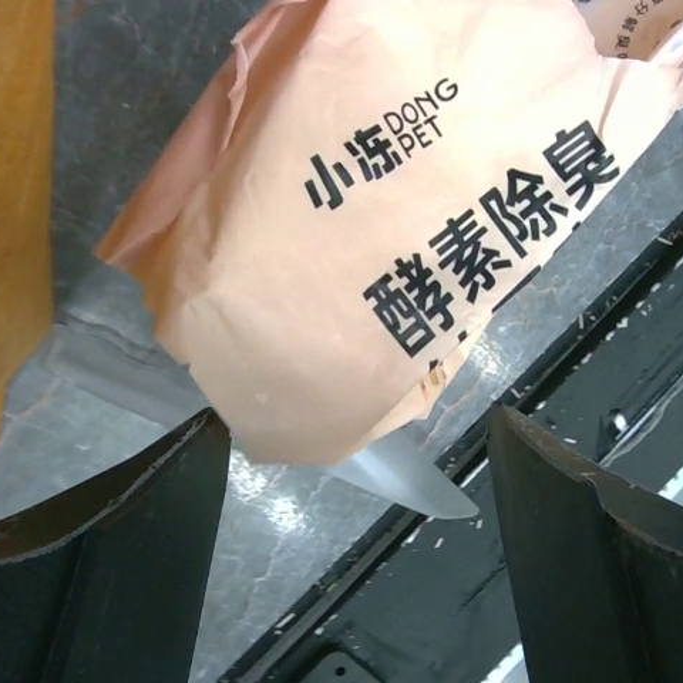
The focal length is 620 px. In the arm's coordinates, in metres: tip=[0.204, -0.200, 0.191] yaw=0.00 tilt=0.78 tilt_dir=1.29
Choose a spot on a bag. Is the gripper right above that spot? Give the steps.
Bag: pixel (403, 143)
Spot straight below the gripper: (342, 404)
Gap right in the picture ~ 0.020 m
Gap up in the picture ~ 0.070 m
Picture right, in the arm's axes = (cos(yaw), sin(yaw)) = (cos(0.00), sin(0.00)) = (1.000, 0.000)
Picture up, in the arm's axes = (-sin(yaw), cos(yaw)) = (0.000, 1.000)
Move = gap right * picture right + gap up * picture up = 0.020 * (1.000, 0.000) + 0.070 * (0.000, 1.000) = (0.020, 0.070) m
New position = tip + move = (0.204, -0.200) + (0.020, 0.070) = (0.224, -0.130) m
Length of the move = sqrt(0.020**2 + 0.070**2) = 0.073 m
Lined up (within 0.02 m)? 0.073 >= 0.02, so no
